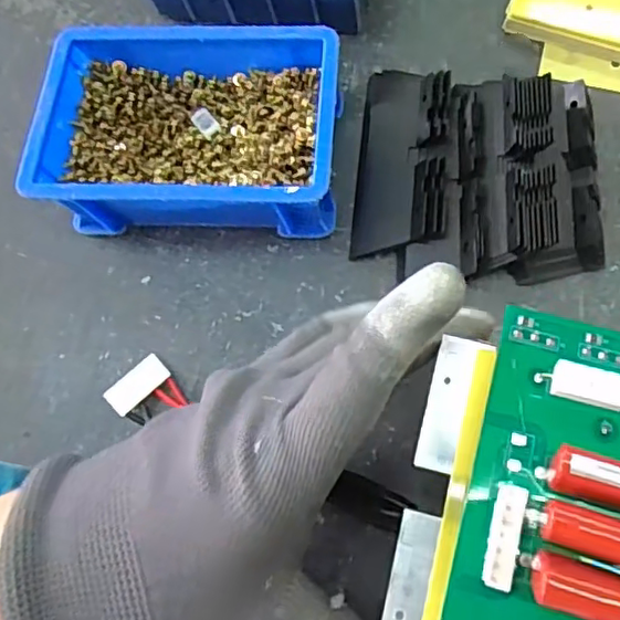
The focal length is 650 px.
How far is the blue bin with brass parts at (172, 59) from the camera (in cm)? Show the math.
Opposite edges: (28, 131), (333, 135)
Actual size ≈ 16.2 cm
Size in pixels = √((333 - 28)² + (135 - 131)²) = 305 px
Distance from the camera = focal length × actual size / size in pixels = 650 × 16.2 / 305 = 34.5 cm
